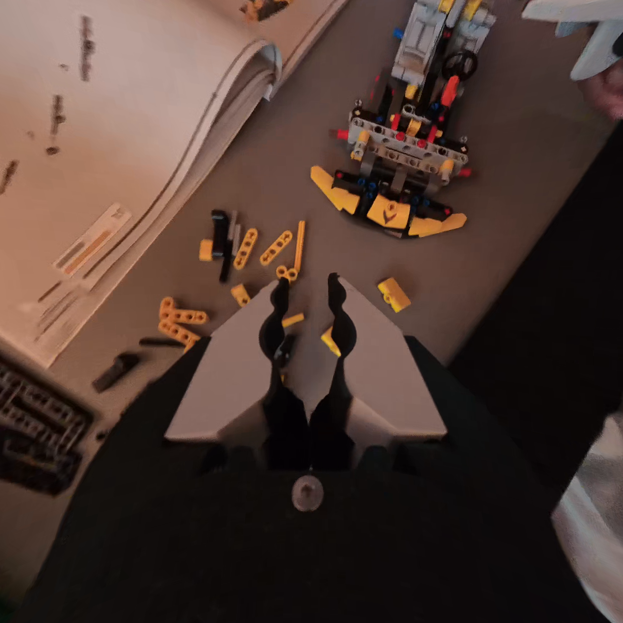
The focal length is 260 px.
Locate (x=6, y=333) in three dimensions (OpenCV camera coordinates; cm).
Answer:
(-20.8, 1.5, 17.8)

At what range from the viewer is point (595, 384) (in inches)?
6.94

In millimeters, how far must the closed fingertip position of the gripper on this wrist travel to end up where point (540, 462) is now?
185

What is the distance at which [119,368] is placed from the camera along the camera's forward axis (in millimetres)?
171

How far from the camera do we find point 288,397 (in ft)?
0.604

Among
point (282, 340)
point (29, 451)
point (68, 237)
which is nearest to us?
point (282, 340)

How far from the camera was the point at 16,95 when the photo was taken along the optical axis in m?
0.194

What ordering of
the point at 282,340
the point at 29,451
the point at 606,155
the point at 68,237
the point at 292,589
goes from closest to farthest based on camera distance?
the point at 292,589, the point at 282,340, the point at 29,451, the point at 68,237, the point at 606,155

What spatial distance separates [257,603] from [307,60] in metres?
0.312

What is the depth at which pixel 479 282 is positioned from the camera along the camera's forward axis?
20.3 cm

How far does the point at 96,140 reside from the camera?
0.194 metres

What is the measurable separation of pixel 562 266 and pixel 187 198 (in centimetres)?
27.9

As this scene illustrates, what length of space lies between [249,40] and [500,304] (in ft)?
0.832

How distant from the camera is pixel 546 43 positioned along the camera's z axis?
0.770 ft

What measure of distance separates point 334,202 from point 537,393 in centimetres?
19.2

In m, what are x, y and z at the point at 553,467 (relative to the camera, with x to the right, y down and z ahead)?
(0.156, 0.100, 0.168)

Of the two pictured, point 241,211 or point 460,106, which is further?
point 460,106

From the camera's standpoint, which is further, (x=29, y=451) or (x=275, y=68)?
(x=275, y=68)

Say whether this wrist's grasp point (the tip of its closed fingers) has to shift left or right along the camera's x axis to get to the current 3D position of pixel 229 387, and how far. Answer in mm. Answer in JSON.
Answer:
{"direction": "left", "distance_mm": 24}

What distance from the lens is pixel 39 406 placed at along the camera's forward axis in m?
0.170

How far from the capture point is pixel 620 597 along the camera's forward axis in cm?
19.0

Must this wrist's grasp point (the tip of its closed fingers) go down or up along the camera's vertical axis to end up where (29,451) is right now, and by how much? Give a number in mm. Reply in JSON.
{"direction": "down", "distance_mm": 103}

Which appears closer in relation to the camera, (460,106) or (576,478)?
(576,478)

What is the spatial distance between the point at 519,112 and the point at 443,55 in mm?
95

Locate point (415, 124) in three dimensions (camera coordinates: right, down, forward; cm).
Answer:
(7.4, -13.3, 18.6)

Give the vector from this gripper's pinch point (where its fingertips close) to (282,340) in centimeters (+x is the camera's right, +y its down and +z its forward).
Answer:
(-1.2, 2.6, -4.6)

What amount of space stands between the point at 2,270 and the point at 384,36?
352mm
